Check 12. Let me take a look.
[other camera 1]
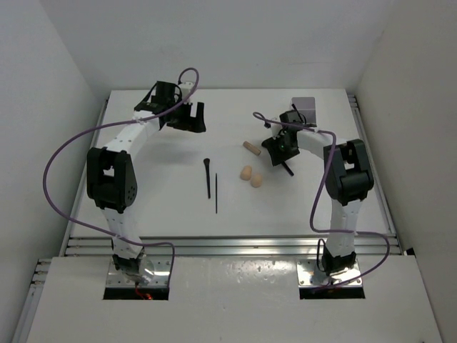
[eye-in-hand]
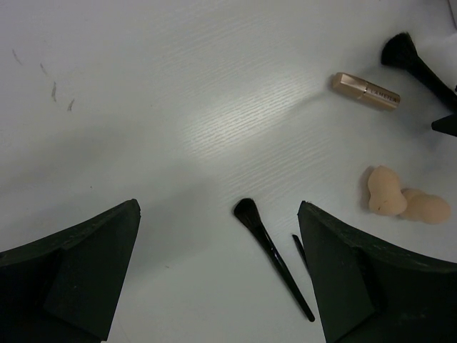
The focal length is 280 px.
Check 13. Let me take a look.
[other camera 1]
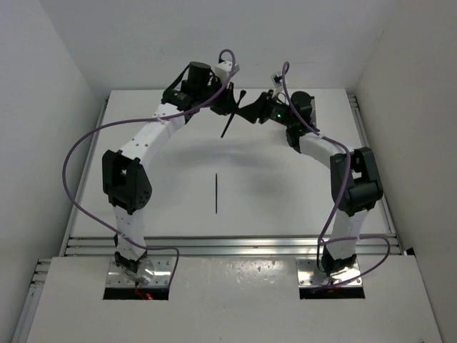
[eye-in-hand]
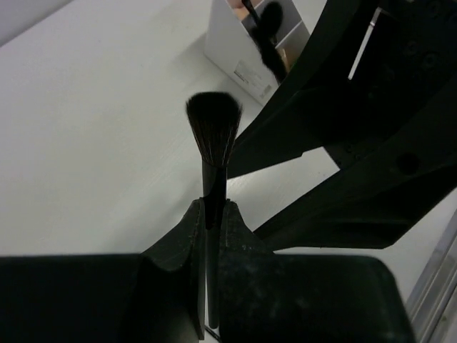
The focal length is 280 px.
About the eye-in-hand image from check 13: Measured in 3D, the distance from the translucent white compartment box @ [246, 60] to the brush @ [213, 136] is 30.2 cm.
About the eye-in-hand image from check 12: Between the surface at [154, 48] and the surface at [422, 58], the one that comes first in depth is the surface at [154, 48].
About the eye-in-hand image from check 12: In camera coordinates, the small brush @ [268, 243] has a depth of 30.4 cm.
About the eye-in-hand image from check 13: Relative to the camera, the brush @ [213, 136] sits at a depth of 11.6 cm.
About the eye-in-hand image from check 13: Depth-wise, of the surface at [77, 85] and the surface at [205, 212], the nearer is the surface at [205, 212].
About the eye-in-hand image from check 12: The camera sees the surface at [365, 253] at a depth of 7.9 cm.
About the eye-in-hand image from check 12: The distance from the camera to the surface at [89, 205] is 26.2 cm.
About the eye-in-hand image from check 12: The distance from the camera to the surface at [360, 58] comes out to 31.6 cm.
